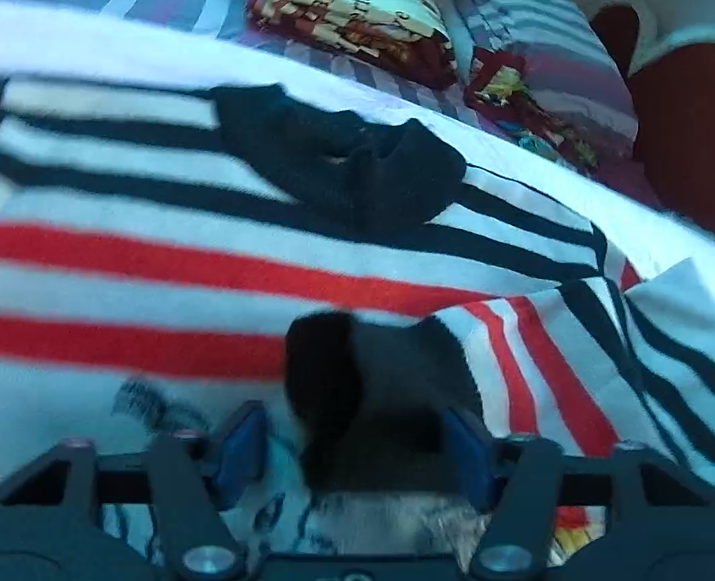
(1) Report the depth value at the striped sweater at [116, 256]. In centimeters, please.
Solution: It's about 16.0 centimeters away.
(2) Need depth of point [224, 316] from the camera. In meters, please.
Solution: Approximately 0.167 meters.
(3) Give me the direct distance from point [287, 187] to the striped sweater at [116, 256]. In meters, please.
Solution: About 0.086 meters, straight-line.
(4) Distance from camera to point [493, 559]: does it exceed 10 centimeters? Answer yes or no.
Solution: No.
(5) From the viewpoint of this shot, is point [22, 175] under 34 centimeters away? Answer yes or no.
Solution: Yes.
